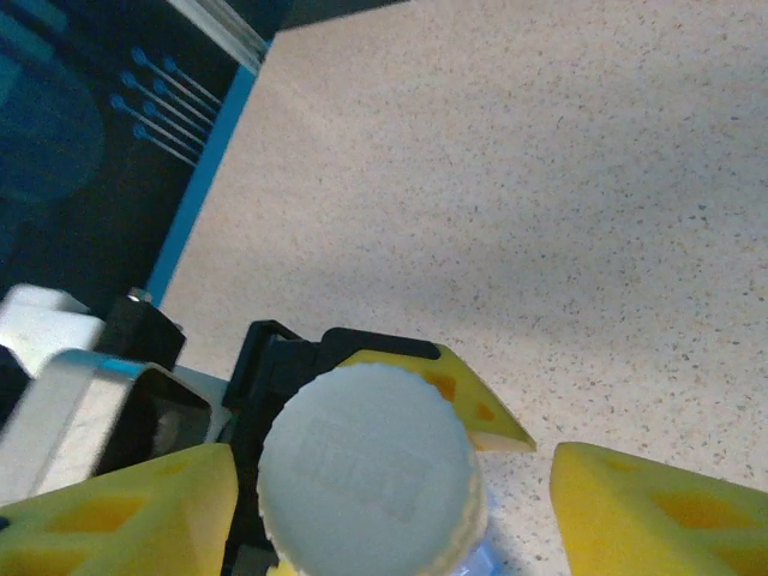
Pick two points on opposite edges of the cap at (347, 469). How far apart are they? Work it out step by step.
Real size ≈ 4.1 cm
Opposite edges: (258, 469), (479, 469)
Apparent size = 479 - 258 = 221 px
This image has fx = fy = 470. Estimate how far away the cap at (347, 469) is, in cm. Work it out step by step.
Distance = focal length · real size / apparent size = 470 · 4.1 / 221 = 8.7 cm
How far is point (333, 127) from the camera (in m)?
0.57
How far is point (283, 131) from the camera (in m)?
0.62
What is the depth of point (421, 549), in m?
0.08
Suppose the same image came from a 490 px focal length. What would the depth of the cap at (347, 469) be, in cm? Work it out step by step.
Distance = focal length · real size / apparent size = 490 · 4.1 / 221 = 9.1 cm
